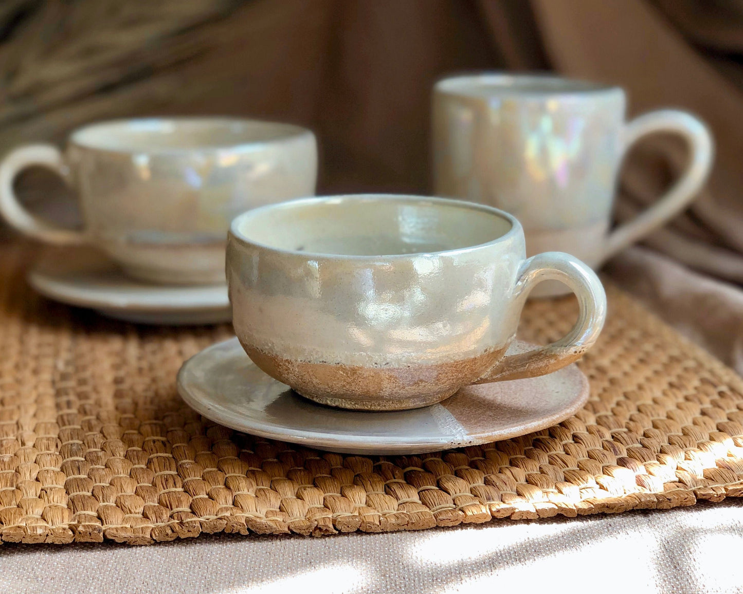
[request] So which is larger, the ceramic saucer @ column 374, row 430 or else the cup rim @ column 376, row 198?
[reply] the ceramic saucer
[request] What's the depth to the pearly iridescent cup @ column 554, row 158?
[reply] about 24.9 inches
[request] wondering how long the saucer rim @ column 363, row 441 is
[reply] about 5.2 inches
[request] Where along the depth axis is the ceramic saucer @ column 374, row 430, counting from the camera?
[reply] about 18.3 inches
